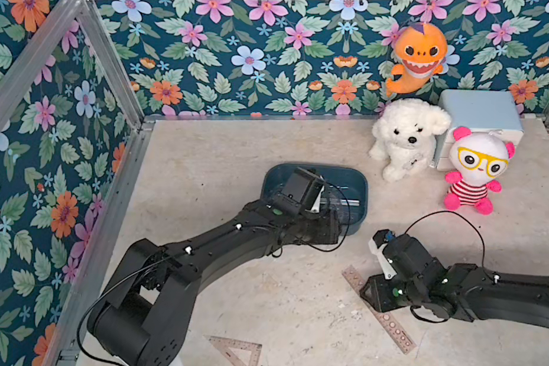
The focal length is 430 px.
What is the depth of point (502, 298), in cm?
57.2
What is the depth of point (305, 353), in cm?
83.7
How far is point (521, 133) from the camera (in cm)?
99.2
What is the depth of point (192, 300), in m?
0.483
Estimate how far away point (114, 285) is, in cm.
48.5
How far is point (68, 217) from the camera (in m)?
0.971
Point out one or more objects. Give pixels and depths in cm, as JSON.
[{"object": "brown triangle ruler", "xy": [224, 345], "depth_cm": 84.7}, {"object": "orange plush monster", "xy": [421, 49], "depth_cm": 98.6}, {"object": "white plush dog", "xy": [405, 131], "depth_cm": 96.8}, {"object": "pink white plush doll", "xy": [480, 161], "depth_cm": 94.3}]
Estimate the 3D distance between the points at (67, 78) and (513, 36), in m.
1.055
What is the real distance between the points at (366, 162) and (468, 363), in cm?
51.3
